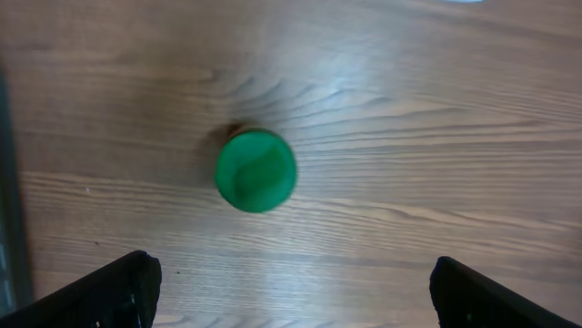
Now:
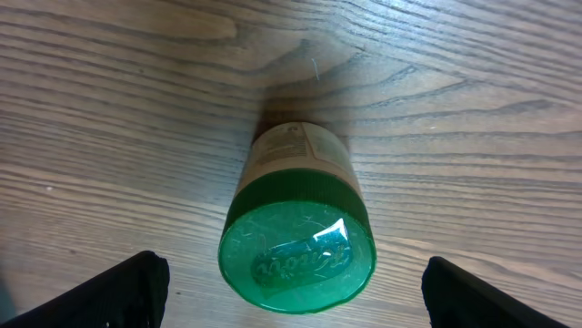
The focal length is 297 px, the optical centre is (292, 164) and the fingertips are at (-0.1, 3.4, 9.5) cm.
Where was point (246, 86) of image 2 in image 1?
[220, 104]
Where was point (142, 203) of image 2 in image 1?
[153, 193]
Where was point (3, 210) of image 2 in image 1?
[47, 212]
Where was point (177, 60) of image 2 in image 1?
[177, 93]
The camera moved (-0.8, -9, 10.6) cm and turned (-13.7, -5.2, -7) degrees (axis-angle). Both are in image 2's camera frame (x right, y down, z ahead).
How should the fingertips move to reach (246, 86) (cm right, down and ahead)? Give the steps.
Match in image 1: (220, 104)
Lens distortion: small
With the camera's turn undone = (220, 104) rotated by (13.7, 5.2, 7) degrees = (256, 19)
Parallax in y = 19 − 86 = -67 px
Pixels from centre = 19 − 164 = -145 px
Depth = (focal length × move down − pixels from centre × move ahead) / parallax = (297 × (-9) − (-145) × 10.6) / (-67) = (-2673 − (-1537)) / (-67) = -1136 / (-67) = 17.0 cm
Right of the camera = (x − centre x) × depth / focal length = (246 − 292) × 17.0 / 297 = -2.6 cm
Down from the camera = (y − centre y) × depth / focal length = (86 − 164) × 17.0 / 297 = -4.5 cm
Offset = (right, down, depth) − fingertips = (-2.6, -4.5, 17.0) − (-0.1, 3.4, 9.5) = (-2.5, -7.9, 7.5) cm
If I closed now, would that point be between the fingertips? no
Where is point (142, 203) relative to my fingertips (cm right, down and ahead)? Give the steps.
Match in image 1: (153, 193)
Lens distortion: small
With the camera's turn undone = (153, 193) rotated by (13.7, 5.2, 7) degrees = (185, 107)
Parallax in y = 107 − 203 = -96 px
Pixels from centre = 107 − 164 = -57 px
Depth = (focal length × move down − pixels from centre × move ahead) / parallax = (297 × (-9) − (-57) × 10.6) / (-96) = (-2673 − (-604.2)) / (-96) = -2068.8 / (-96) = 21.6 cm
Right of the camera = (x − centre x) × depth / focal length = (142 − 292) × 21.6 / 297 = -10.9 cm
Down from the camera = (y − centre y) × depth / focal length = (203 − 164) × 21.6 / 297 = 2.8 cm
Offset = (right, down, depth) − fingertips = (-10.9, 2.8, 21.6) − (-0.1, 3.4, 9.5) = (-10.8, -0.6, 12.1) cm
If I closed now, would that point be between the fingertips? no
